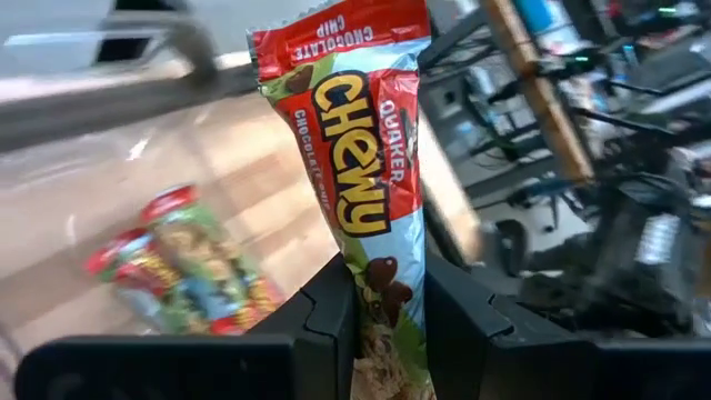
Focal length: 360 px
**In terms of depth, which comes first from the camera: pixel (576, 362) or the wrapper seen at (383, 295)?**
pixel (576, 362)

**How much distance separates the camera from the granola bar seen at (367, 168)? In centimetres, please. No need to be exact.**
7 centimetres

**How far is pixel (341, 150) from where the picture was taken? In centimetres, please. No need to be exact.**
7 centimetres

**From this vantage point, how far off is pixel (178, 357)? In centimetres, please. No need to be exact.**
3 centimetres

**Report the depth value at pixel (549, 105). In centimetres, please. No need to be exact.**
124 centimetres

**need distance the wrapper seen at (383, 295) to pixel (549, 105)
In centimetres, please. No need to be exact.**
138 centimetres

